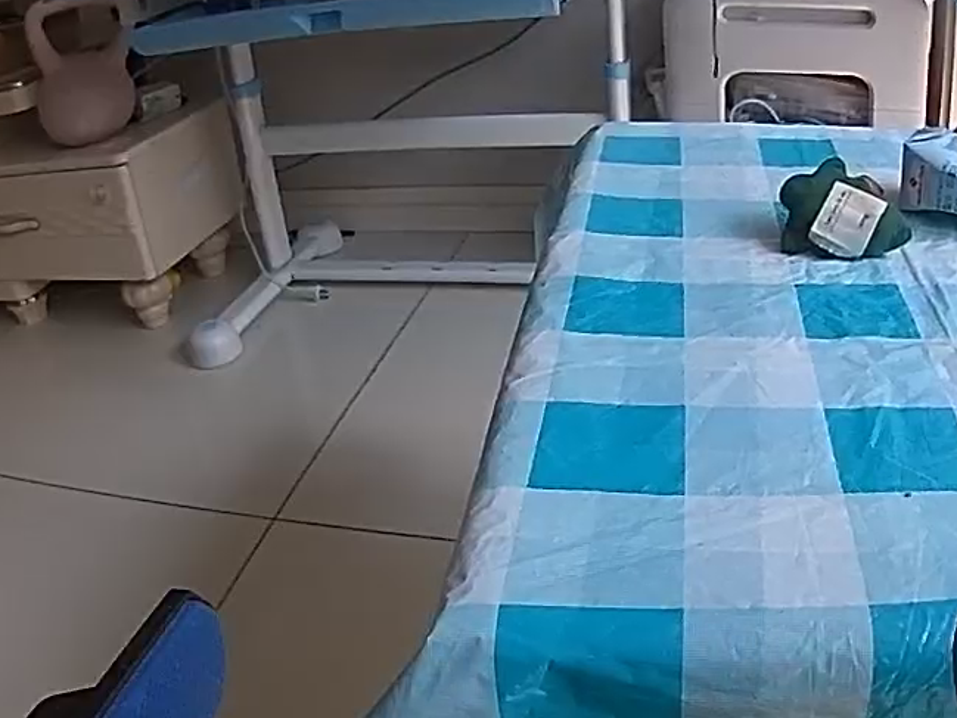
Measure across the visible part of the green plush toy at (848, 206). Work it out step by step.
True size ≈ 6.6 cm
Endpoints: (780, 203), (899, 209)
Apparent size = √((899 − 780)² + (209 − 203)²) = 119 px
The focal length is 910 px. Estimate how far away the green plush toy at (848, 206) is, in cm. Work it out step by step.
Depth = focal length × true size ÷ apparent size = 910 × 6.6 ÷ 119 = 50.5 cm
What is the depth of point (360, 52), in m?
1.469
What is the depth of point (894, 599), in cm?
26.1
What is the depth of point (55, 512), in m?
0.997
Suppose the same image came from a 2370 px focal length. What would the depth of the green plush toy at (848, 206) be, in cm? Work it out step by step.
Depth = focal length × true size ÷ apparent size = 2370 × 6.6 ÷ 119 = 131.4 cm
